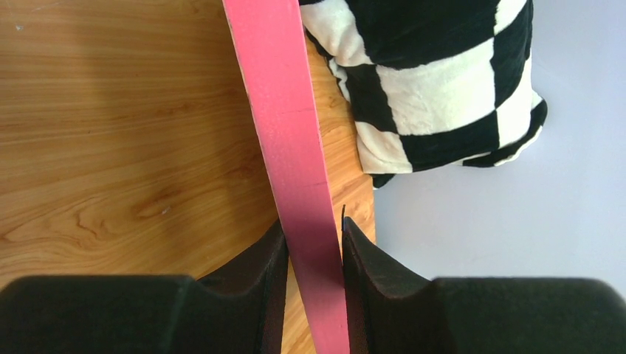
A string stretched from the surface at 325,137 to the surface at 159,29 would measure 31.8 cm.
The Euclidean distance from the surface at 554,96 to the surface at 293,64 measures 68.3 cm.
From the surface at 342,67 to the surface at 425,178 it is 34.2 cm.
The surface at 293,64 sits 9.0 cm from the camera.
The surface at 325,137 has a depth from the camera of 55.0 cm.
